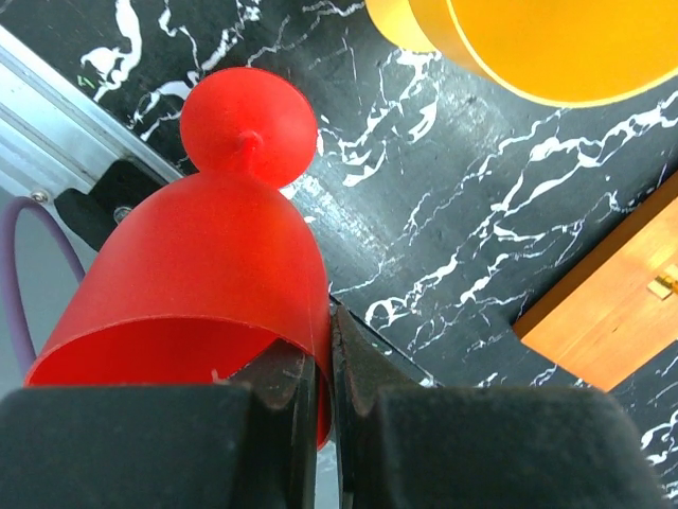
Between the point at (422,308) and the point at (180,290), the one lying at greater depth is the point at (422,308).
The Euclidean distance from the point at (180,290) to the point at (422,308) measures 27 cm.
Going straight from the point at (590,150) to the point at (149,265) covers 30 cm.
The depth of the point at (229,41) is 24 cm.
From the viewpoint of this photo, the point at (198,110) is 20 cm away.
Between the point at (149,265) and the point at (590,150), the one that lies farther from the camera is the point at (590,150).
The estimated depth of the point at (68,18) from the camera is 23 cm.
